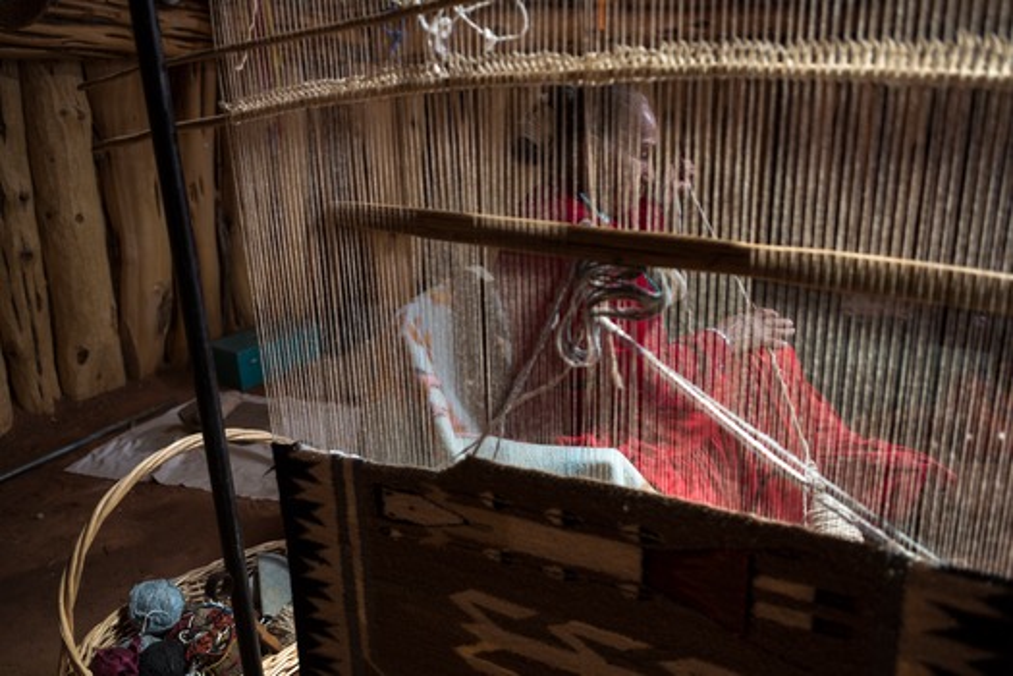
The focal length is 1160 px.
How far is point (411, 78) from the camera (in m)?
2.287
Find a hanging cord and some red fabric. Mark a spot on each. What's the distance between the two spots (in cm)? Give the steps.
Hanging cord: at (815, 501), depth ≈ 220.9 cm
Red fabric: at (685, 425), depth ≈ 228.3 cm
Difference in the image plane ≈ 27.1 cm
Depth difference = 228.3 - 220.9 = 7.4 cm
Straight-line distance = √(difference in the image plane² + depth difference²) = √(27.1² + 7.4²) = 28.1 cm
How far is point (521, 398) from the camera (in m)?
2.391
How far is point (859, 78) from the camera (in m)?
1.913
